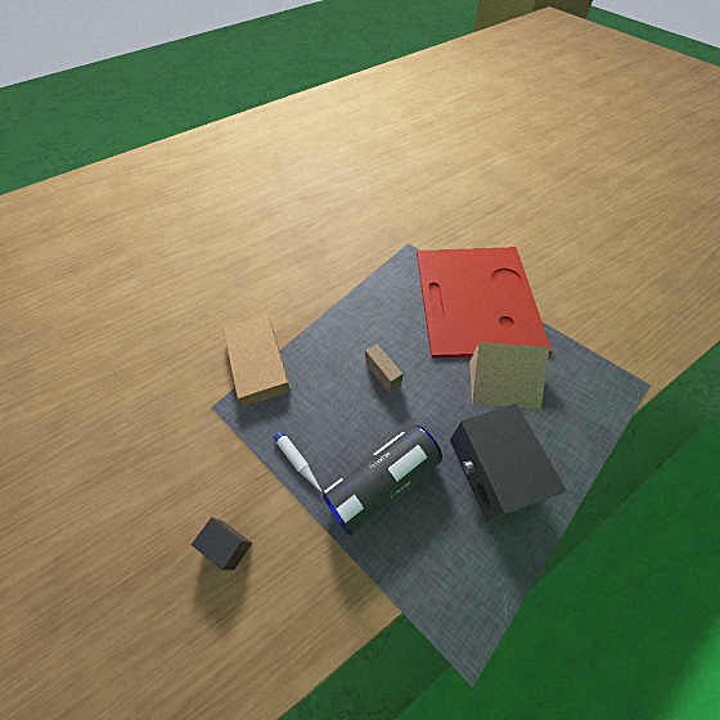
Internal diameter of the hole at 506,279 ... 47 mm
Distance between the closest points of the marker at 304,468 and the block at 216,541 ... 86 mm
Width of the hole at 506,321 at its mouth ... 21 mm
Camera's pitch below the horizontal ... 60°
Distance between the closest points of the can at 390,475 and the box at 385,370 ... 60 mm
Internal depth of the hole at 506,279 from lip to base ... 4 mm
